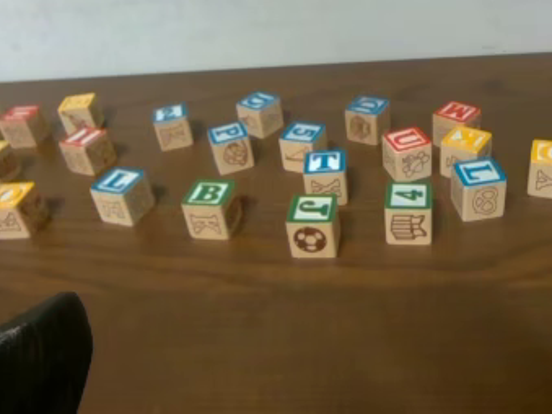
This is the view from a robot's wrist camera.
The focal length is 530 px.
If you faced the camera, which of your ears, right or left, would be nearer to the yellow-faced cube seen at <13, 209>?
right
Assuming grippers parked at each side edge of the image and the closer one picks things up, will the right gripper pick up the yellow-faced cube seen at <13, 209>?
no
